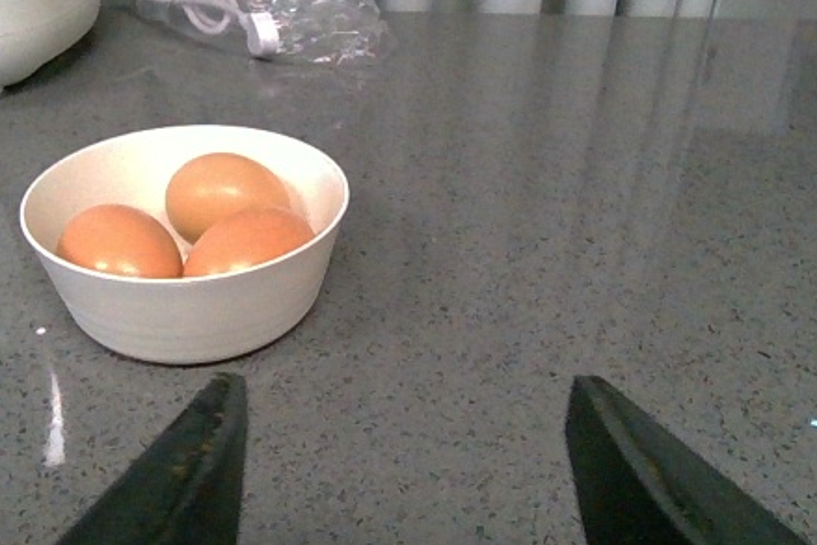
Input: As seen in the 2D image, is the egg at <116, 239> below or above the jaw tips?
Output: above
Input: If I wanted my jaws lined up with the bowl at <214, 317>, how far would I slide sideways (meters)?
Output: left by 0.047m
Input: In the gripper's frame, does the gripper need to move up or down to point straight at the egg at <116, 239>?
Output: down
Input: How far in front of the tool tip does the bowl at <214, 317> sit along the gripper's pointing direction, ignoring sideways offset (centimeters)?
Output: 11.6cm
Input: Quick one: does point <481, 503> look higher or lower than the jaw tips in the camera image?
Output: lower
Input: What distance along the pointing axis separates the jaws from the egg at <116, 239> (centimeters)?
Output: 14.2cm
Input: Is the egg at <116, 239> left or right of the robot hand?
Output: left
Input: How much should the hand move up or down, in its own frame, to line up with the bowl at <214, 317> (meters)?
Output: down by 0.074m
